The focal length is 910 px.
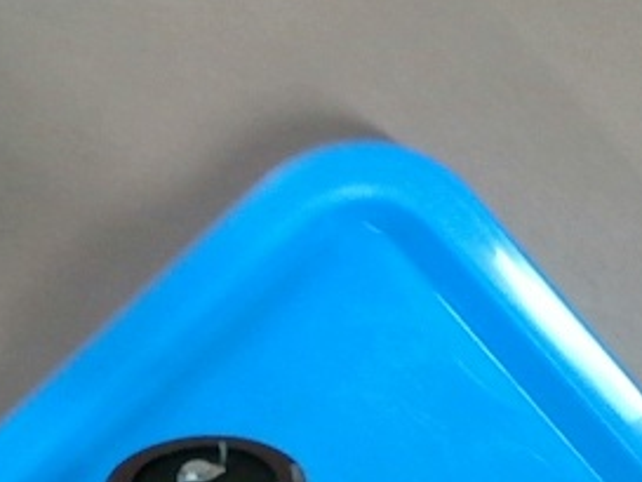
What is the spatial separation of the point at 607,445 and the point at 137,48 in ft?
0.559

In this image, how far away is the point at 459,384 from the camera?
27.0 cm

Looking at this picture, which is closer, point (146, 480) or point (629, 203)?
point (146, 480)

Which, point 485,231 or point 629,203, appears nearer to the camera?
point 485,231

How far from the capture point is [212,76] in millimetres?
258

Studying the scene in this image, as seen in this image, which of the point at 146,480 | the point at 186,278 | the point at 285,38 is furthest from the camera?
the point at 285,38

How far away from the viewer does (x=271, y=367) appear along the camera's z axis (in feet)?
0.879

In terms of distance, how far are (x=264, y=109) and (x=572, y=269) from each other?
0.329ft

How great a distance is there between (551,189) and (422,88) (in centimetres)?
4.7

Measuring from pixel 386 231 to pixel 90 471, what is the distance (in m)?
0.115

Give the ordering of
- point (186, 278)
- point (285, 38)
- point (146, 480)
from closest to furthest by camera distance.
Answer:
point (146, 480), point (186, 278), point (285, 38)

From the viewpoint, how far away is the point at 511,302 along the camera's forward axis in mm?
237

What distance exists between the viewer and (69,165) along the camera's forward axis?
0.853ft

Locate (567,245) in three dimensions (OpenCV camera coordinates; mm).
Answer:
(71, 2, 268)

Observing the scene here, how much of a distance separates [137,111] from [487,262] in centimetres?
10.6

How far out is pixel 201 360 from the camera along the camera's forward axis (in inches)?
10.47

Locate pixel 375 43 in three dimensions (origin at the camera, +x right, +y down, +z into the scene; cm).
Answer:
(1.5, -5.4, 25.8)

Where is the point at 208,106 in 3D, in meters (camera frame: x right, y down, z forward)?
(-0.032, -0.037, 0.259)

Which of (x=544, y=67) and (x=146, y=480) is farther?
(x=544, y=67)

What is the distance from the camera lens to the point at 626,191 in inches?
10.50

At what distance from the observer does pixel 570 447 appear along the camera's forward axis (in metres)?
0.274

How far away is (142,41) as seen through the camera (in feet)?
0.840

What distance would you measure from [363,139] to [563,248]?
0.066m
